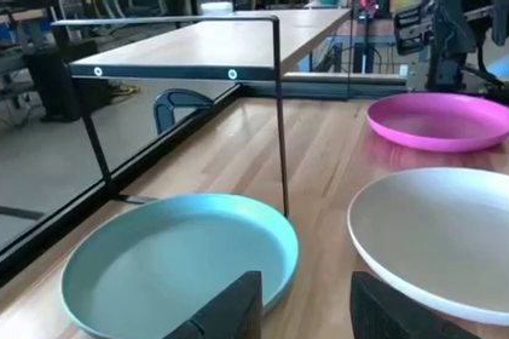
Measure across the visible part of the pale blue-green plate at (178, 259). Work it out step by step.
Real span ≈ 18.3 cm
Edges: (60, 299), (294, 231)
Apparent span = √((294 - 60)² + (299 - 231)²) = 244 px
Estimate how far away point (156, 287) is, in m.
0.31
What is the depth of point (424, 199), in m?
0.40
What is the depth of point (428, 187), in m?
0.39
